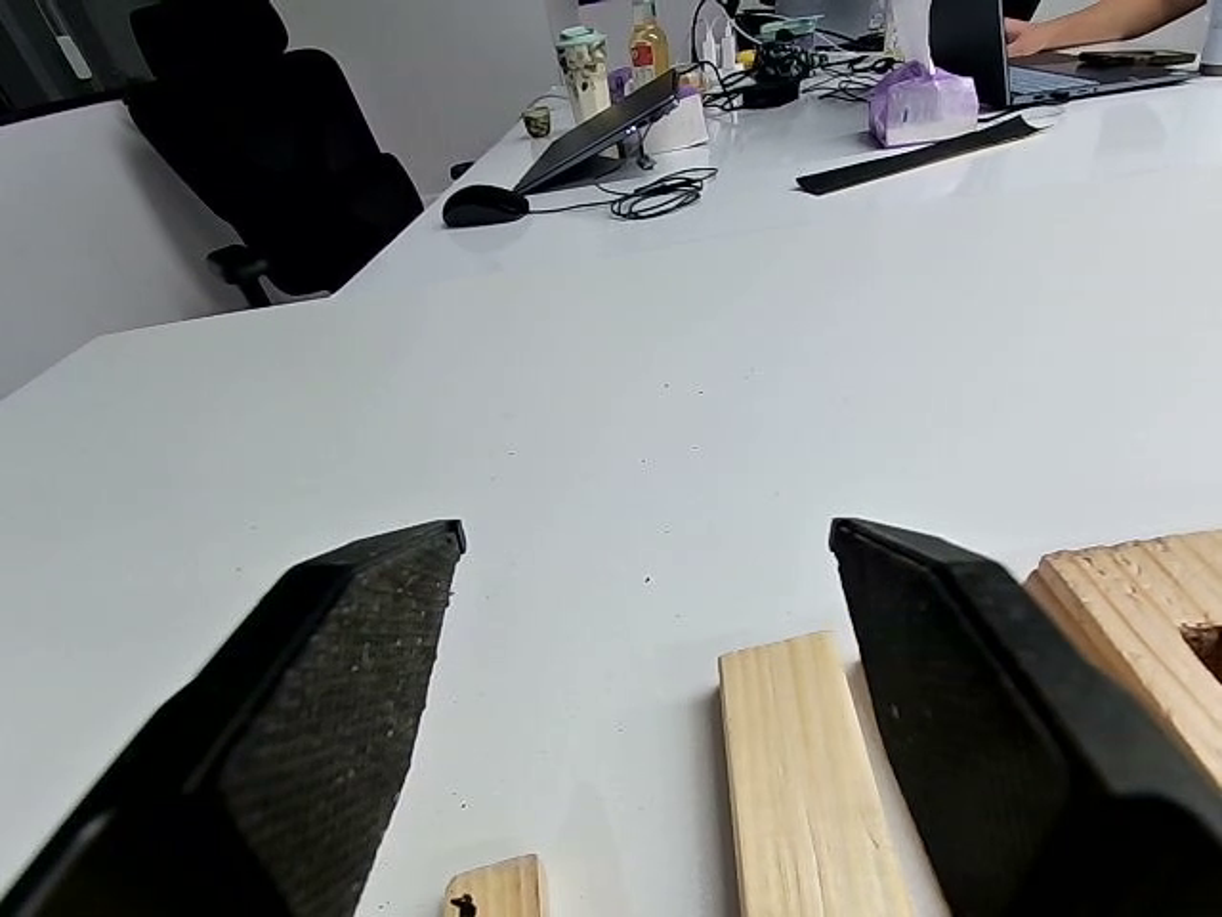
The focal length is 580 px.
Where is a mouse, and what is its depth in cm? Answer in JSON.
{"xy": [478, 205], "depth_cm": 74.4}
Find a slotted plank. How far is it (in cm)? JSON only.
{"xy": [812, 841], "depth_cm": 13.0}
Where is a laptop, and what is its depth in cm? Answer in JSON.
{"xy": [569, 161], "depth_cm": 79.2}
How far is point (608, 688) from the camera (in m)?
0.197
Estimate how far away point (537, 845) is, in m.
0.162
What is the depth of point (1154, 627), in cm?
14.7
